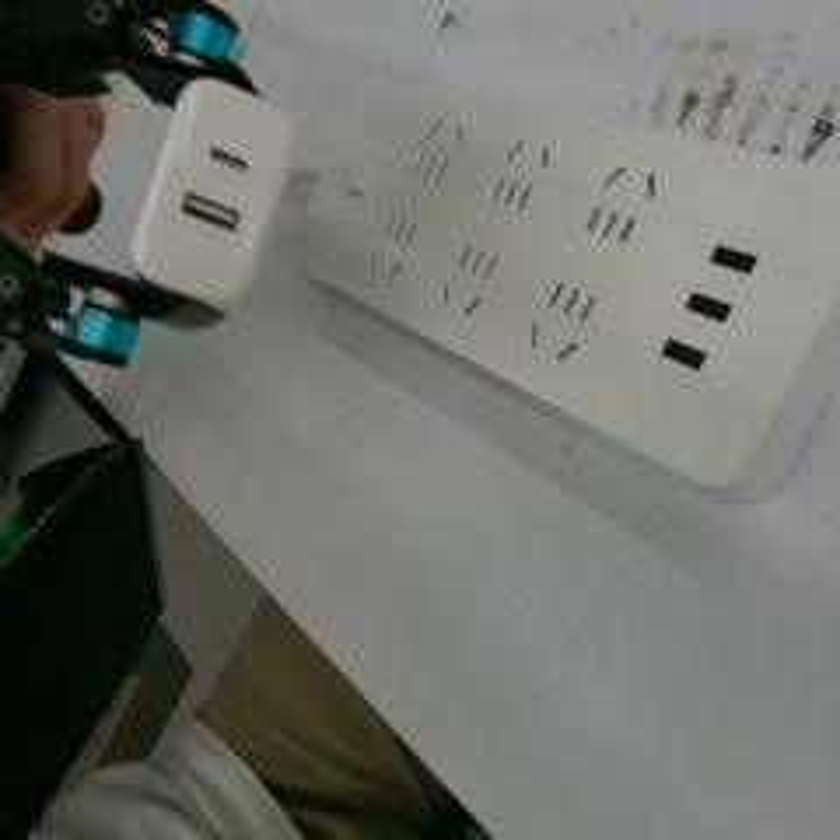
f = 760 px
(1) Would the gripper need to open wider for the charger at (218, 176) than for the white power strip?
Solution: No
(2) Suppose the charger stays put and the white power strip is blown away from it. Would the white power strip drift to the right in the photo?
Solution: Yes
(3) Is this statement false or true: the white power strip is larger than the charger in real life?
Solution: True
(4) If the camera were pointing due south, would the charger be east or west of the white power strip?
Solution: East
